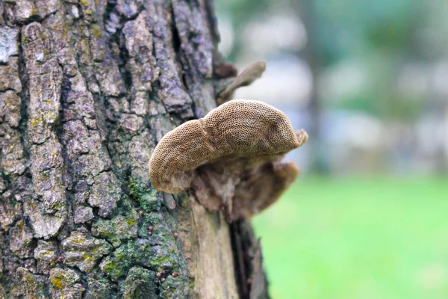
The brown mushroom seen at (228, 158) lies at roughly 43.9 cm from the camera.
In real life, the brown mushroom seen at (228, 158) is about 10.5 cm long.
